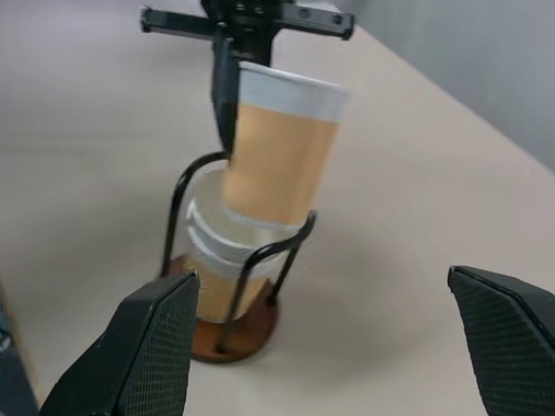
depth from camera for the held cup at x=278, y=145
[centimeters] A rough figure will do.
23

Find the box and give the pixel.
not in the image

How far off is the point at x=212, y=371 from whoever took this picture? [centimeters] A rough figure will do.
31

